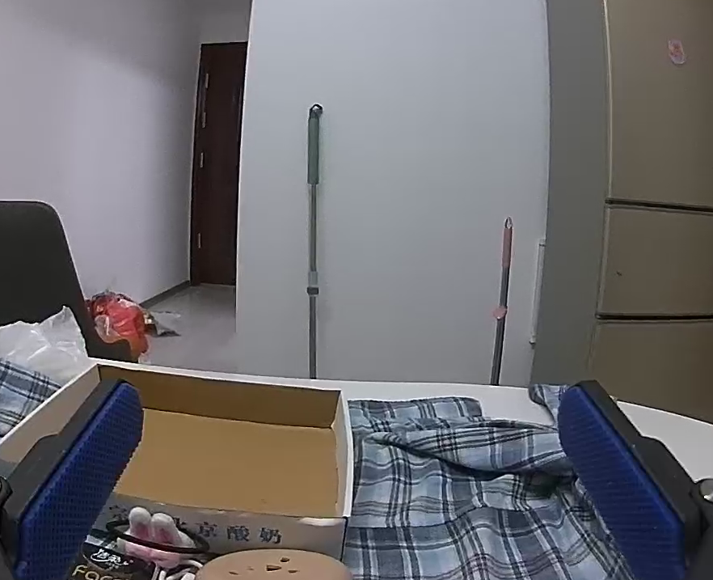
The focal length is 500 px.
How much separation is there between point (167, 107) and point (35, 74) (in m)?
1.638

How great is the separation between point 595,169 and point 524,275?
506 mm

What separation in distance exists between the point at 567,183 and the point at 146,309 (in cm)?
310.6

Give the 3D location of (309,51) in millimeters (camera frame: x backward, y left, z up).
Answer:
(-1383, 143, 722)

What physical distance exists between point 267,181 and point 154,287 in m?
2.500

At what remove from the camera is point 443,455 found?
39.3cm

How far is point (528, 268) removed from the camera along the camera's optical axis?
1.462 m

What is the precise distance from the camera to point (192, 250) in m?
4.230

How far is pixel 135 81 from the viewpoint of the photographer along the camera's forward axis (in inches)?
114.18

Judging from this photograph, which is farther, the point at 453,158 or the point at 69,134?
the point at 69,134

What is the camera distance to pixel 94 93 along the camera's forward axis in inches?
96.90

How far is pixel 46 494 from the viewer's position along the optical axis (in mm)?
69

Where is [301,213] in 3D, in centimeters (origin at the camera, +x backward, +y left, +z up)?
(-147.5, 16.6, 22.7)

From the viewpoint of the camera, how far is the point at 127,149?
2949 mm

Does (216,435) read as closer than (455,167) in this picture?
Yes

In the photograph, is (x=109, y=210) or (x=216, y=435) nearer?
(x=216, y=435)

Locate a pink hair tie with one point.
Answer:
[150,528]

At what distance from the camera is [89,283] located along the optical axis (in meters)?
2.668
